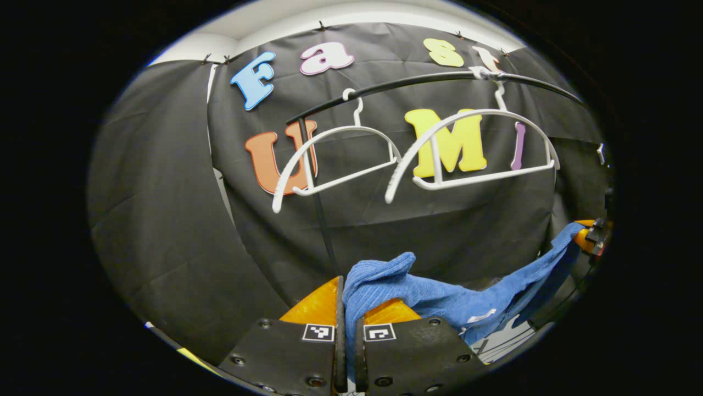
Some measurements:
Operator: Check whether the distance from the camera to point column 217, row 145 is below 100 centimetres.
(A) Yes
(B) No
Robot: (A)
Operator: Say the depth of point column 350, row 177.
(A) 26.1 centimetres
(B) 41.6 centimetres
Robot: (A)
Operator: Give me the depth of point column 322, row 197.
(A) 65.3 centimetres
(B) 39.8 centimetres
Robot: (A)
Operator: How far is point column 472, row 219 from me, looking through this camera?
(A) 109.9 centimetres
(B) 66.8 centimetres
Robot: (B)
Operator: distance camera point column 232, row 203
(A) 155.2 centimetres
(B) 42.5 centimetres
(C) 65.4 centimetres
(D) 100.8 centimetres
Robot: (C)
